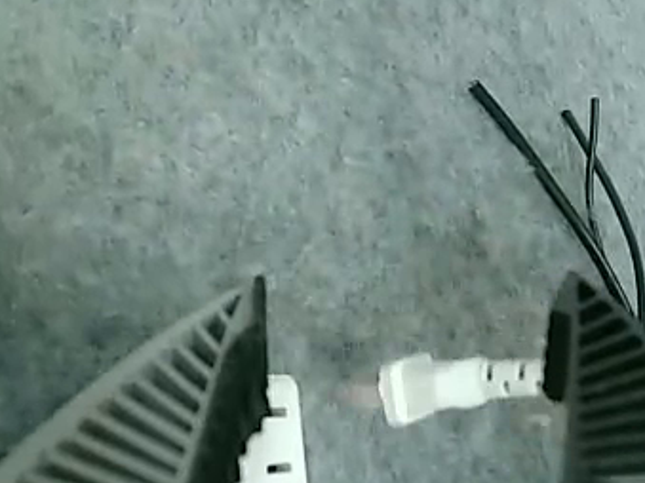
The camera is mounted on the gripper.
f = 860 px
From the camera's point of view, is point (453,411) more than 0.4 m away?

No

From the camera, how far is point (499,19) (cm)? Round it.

38 cm, roughly.

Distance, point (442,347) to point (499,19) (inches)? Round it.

Roughly 7 in.

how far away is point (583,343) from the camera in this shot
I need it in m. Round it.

Roughly 0.10 m.

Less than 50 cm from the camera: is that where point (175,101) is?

Yes

